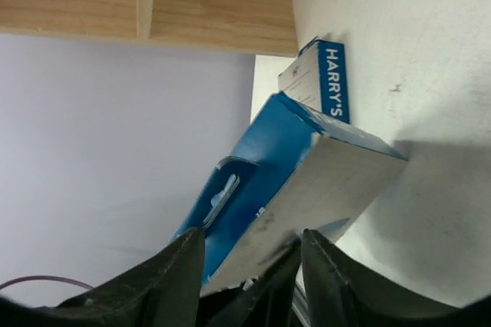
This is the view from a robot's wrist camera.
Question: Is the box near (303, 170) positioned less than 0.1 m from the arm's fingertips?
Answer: Yes

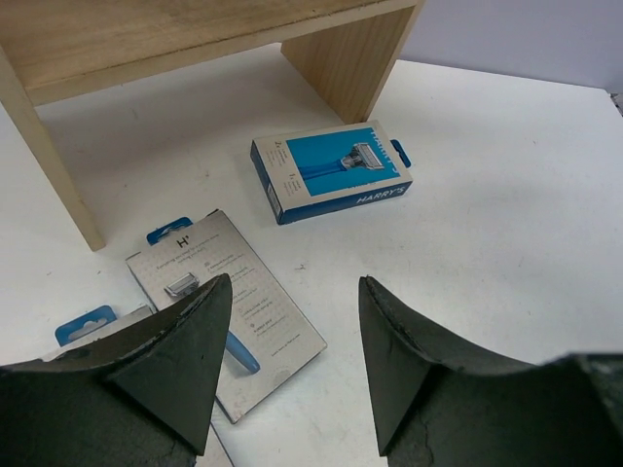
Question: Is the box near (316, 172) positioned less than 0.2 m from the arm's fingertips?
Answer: No

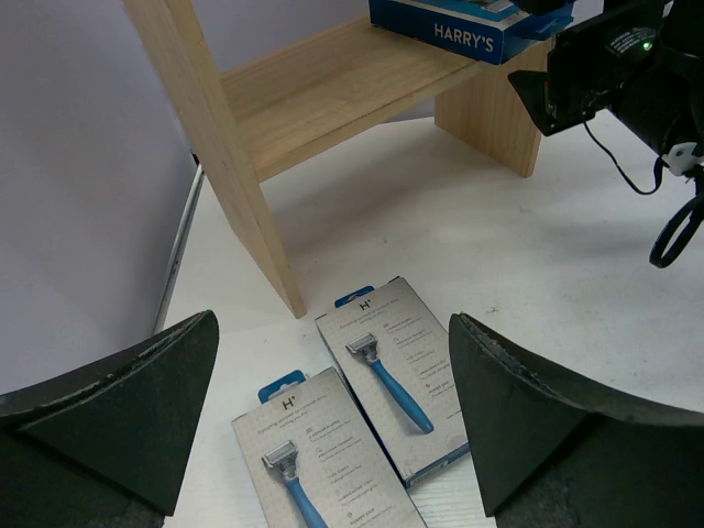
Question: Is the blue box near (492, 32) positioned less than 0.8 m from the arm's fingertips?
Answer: Yes

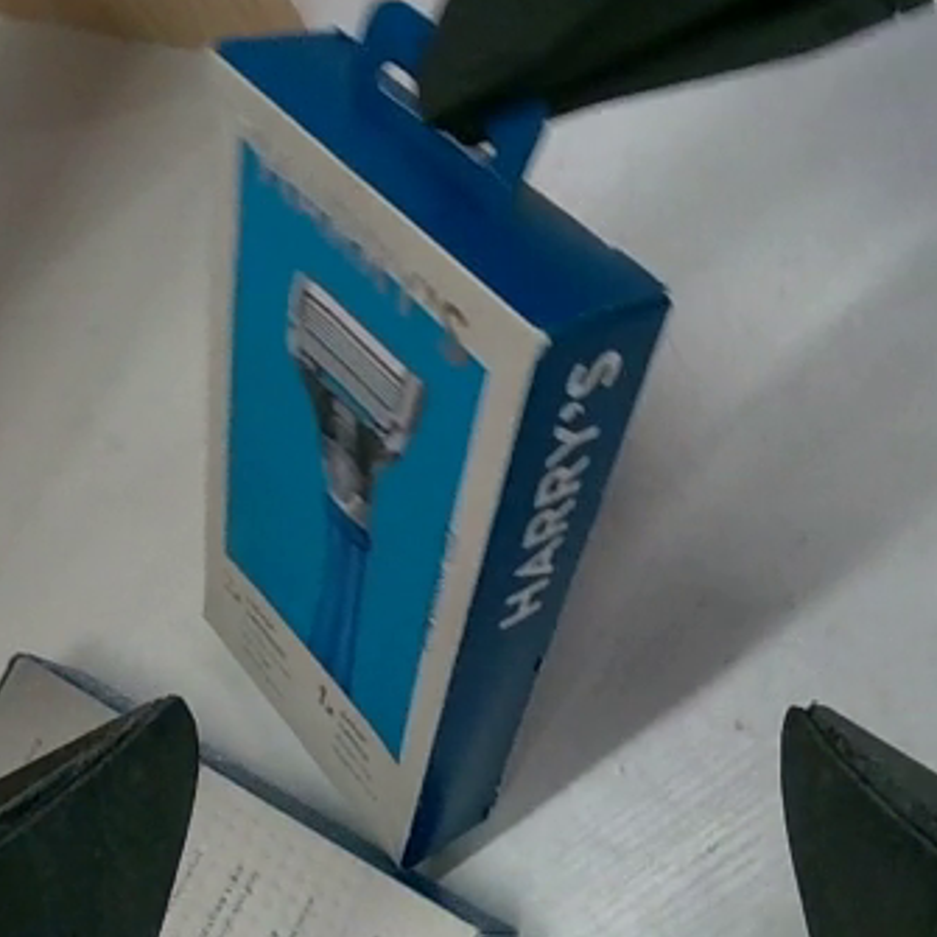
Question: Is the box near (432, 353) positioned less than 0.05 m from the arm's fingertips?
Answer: No

